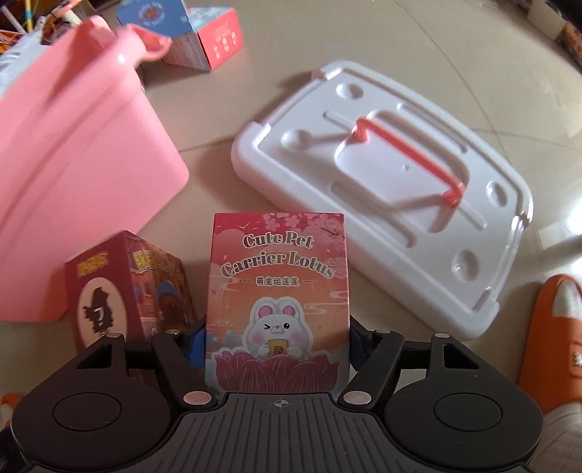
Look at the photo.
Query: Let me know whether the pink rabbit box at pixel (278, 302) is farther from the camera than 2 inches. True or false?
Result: true
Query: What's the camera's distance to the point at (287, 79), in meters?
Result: 0.270 meters
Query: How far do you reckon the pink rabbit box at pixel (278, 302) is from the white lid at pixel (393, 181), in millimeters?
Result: 159 millimeters
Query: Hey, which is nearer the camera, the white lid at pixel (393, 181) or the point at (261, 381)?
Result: the point at (261, 381)
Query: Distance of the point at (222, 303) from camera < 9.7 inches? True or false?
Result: true
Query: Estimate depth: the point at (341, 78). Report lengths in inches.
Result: 9.5 inches
